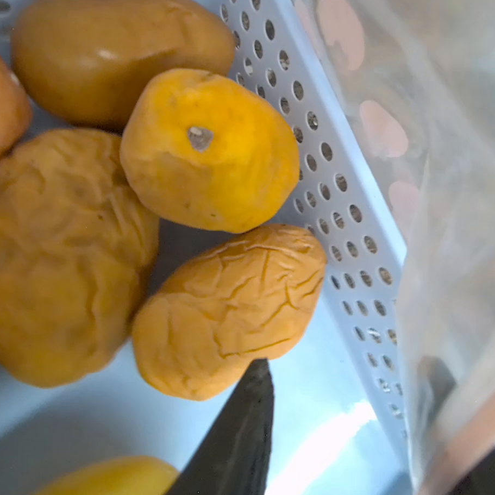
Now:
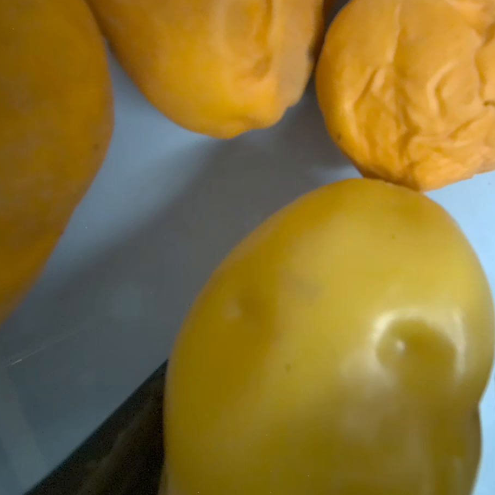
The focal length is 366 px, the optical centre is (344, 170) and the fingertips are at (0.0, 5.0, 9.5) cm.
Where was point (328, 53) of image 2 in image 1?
[133, 336]
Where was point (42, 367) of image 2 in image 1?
out of view
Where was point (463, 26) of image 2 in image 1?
[204, 319]
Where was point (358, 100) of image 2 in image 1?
[153, 364]
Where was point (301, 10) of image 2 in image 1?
[116, 313]
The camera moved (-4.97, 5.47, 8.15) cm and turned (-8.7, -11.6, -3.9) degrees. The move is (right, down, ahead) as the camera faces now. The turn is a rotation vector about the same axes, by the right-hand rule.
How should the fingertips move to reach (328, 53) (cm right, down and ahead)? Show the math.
Match in image 1: (133, 336)
Lens distortion: small, but non-square pixels can throw off triangulation
Depth ≈ 8.3 cm
Right of the camera = (x − centre x) × depth ÷ focal length = (328 − 344) × 8.3 ÷ 366 = -0.4 cm
Down from the camera = (y − centre y) × depth ÷ focal length = (53 − 170) × 8.3 ÷ 366 = -2.7 cm
From the fingertips = (right, down, depth) − fingertips = (-0.4, -2.7, 8.3) − (0.0, 5.0, 9.5) = (-0.4, -7.7, -1.2) cm
Between the fingers? no
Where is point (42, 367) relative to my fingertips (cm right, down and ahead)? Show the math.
Match in image 1: out of view, so can't triangulate
Depth ≈ 9.1 cm
Right of the camera ≈ -7.5 cm
Down from the camera ≈ 4.6 cm
From the fingertips = (right, down, depth) − fingertips = (-7.5, 4.6, 9.1) − (0.0, 5.0, 9.5) = (-7.5, -0.4, -0.4) cm
Between the fingers? no
